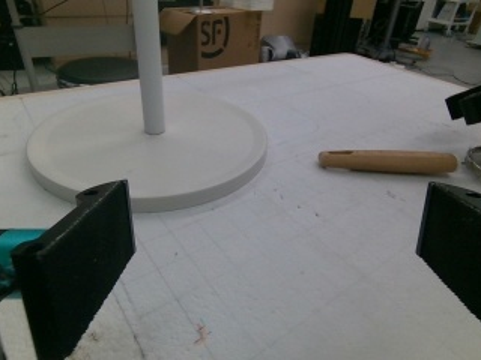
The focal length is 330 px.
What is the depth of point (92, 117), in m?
0.324
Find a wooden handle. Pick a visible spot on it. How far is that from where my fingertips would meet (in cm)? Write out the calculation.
Where the fingertips would meet: at (271, 201), depth ≈ 11.4 cm
Wooden handle: at (366, 161), depth ≈ 28.8 cm
Forward = object depth − fingertip depth = 28.8 − 11.4 = 17.4 cm
Right of the fingertips ≈ 9.8 cm
Down from the fingertips ≈ -2.4 cm
Distance = √(forward² + right² + down²) = √(17.4² + 9.8² + (-2.4)²) = 20.1 cm
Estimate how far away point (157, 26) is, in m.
0.259
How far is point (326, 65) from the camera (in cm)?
59.1
